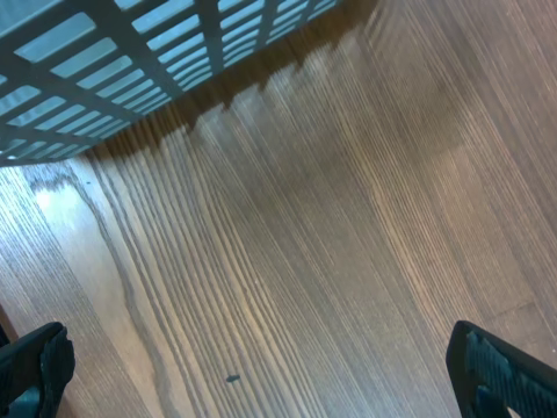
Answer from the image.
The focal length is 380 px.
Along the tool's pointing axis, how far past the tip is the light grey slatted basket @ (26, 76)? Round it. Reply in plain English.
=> About 7 centimeters, forward only.
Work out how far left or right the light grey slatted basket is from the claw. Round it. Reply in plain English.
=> Roughly 9 centimeters to the left.
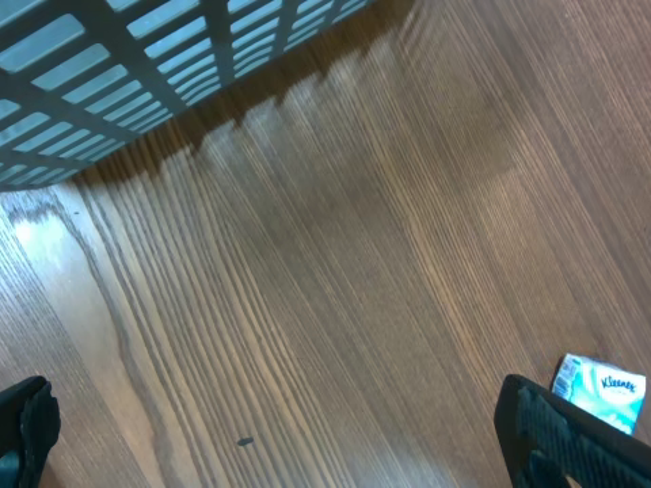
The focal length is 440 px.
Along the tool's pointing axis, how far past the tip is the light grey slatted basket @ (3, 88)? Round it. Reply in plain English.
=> About 7 centimeters, forward only.
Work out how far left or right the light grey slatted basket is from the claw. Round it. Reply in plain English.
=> Roughly 9 centimeters to the left.
